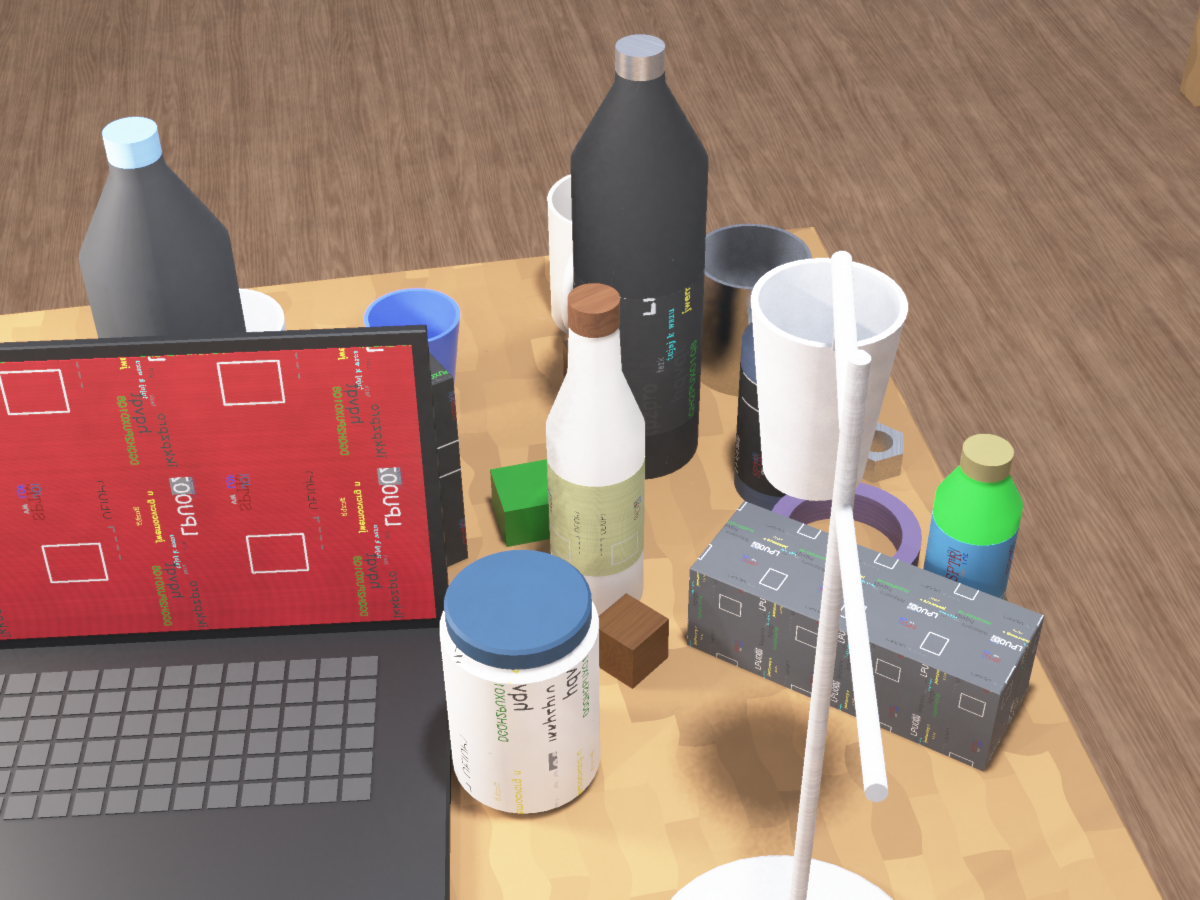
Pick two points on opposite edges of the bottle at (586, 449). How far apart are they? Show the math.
Real size ≈ 5.8 cm
Edges: (547, 449), (644, 449)
Size in pixels = 644 − 547 = 97 px
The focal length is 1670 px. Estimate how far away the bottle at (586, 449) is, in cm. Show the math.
Distance = focal length × real size ÷ size in pixels = 1670 × 5.8 ÷ 97 = 99.9 cm
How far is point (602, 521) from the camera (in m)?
1.020
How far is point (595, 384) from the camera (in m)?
0.969
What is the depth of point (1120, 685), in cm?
204.1
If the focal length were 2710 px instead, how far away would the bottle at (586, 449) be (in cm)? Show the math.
Distance = focal length × real size ÷ size in pixels = 2710 × 5.8 ÷ 97 = 162.0 cm
